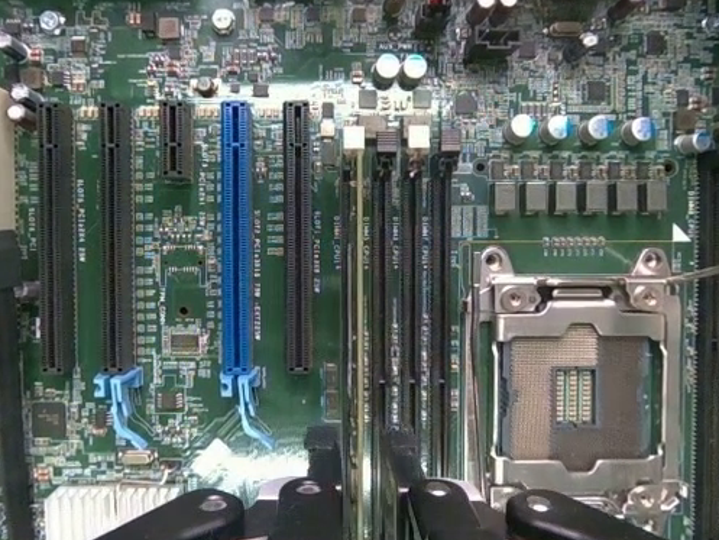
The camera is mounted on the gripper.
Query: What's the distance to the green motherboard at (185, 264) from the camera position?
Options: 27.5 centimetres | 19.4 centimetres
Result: 19.4 centimetres
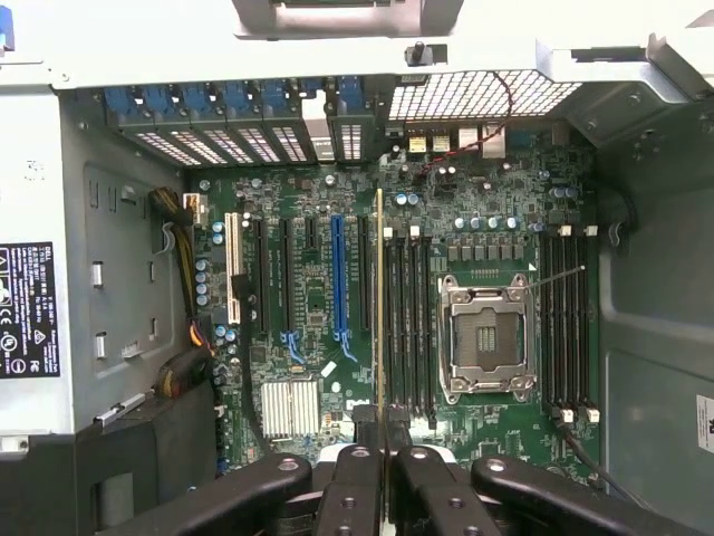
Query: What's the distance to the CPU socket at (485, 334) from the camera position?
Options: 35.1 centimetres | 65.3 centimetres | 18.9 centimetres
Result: 35.1 centimetres
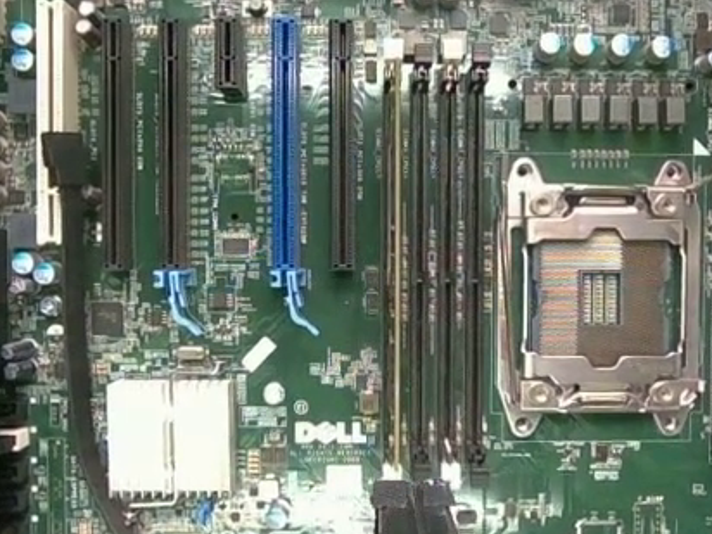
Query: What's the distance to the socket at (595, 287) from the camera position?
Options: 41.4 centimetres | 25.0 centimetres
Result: 25.0 centimetres
